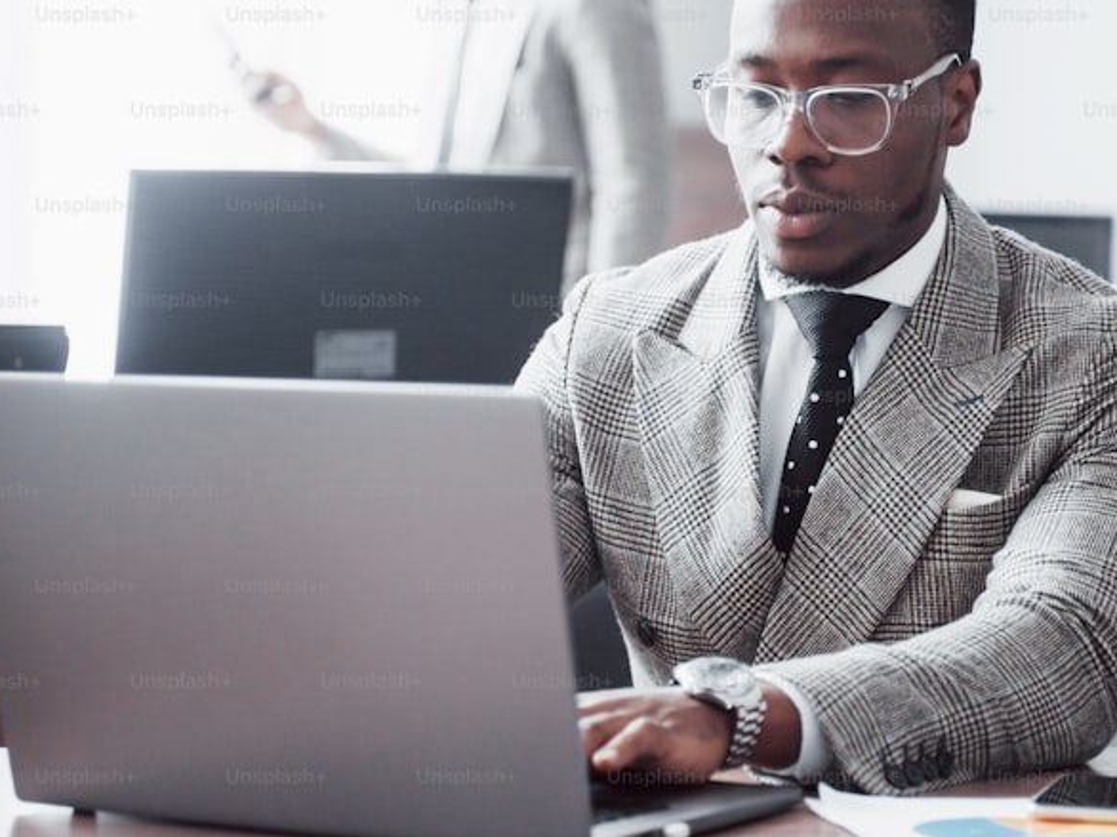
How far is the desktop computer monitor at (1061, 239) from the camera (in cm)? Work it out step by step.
Edge pixels: (983, 213), (1112, 276)
True size: about 29.3 cm
Size in pixels = sqrt((1112 - 983)^2 + (276 - 213)^2) = 144 px
Focal length: about 2100 px
Distance = focal length * true size / size in pixels = 2100 * 29.3 / 144 = 427.3 cm
